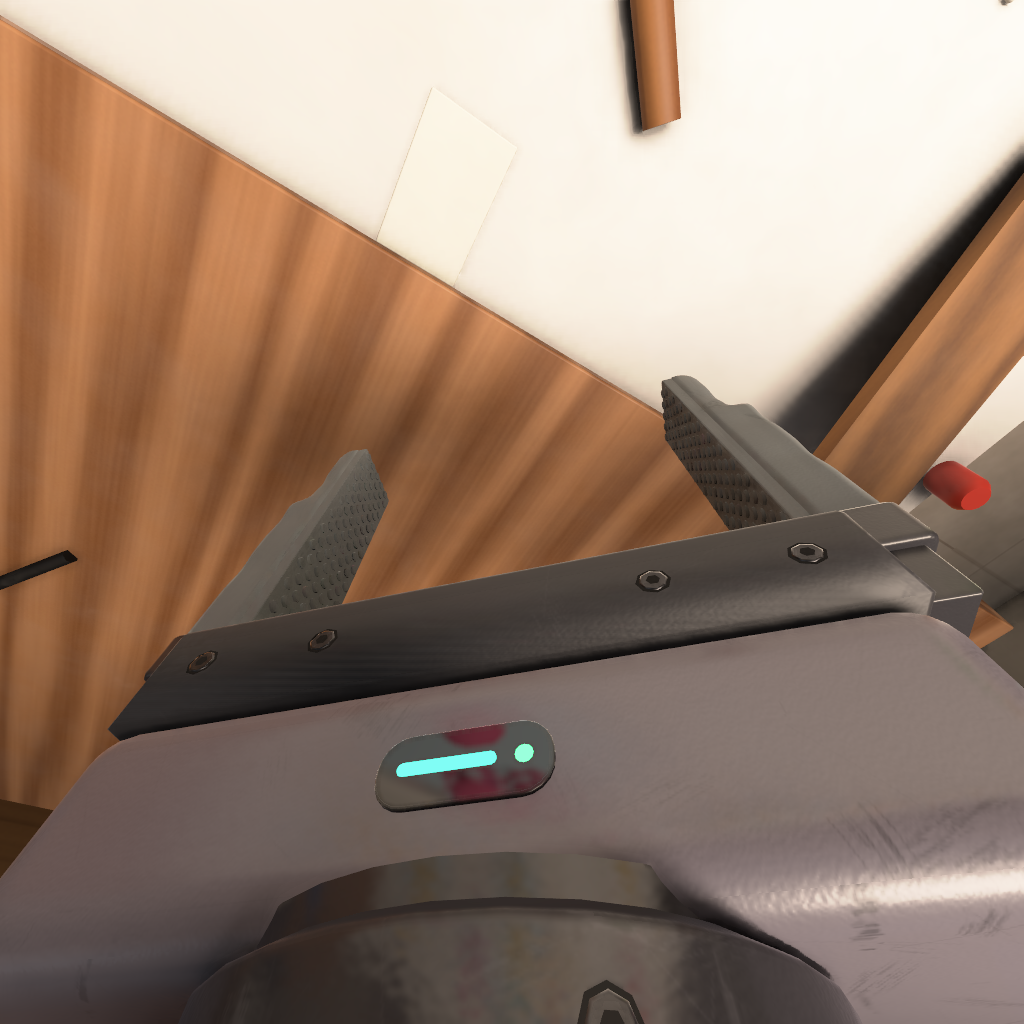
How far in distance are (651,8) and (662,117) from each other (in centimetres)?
4.1

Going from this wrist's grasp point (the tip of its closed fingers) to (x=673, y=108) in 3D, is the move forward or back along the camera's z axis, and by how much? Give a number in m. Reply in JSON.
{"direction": "forward", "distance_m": 0.061}

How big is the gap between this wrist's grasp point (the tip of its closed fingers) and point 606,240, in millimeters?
186

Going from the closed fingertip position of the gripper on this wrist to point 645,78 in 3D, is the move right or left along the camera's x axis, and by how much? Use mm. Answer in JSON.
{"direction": "right", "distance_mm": 65}

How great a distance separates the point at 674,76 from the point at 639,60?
19mm

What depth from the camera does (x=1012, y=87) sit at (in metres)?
0.255

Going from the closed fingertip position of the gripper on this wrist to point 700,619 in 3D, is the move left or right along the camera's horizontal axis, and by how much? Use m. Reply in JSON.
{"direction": "right", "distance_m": 0.022}

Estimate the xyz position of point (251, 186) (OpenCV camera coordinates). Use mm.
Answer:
(-145, -181, 270)

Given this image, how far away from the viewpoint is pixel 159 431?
352mm

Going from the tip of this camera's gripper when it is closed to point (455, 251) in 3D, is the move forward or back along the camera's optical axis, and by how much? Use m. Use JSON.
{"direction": "forward", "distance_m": 0.111}

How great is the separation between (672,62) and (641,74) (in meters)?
0.015

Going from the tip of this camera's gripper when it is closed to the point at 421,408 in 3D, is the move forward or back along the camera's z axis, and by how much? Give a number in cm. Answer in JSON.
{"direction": "forward", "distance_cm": 15.9}

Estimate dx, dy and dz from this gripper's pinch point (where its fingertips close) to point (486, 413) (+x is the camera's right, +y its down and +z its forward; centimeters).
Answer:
(-2.0, -4.5, 16.1)

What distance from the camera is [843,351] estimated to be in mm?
332

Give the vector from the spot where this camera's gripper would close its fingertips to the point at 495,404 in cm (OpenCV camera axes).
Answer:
(-1.3, -5.0, 15.8)

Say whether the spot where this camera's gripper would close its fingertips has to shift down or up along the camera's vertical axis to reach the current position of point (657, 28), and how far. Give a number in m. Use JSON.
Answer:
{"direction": "up", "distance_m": 0.202}

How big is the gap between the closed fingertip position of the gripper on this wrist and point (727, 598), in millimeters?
130

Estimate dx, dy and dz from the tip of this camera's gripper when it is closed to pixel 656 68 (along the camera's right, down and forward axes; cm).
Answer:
(6.9, -19.0, 5.2)

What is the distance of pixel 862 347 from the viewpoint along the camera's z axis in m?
0.330

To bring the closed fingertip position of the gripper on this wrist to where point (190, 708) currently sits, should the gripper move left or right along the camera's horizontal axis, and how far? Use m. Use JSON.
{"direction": "left", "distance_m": 0.047}
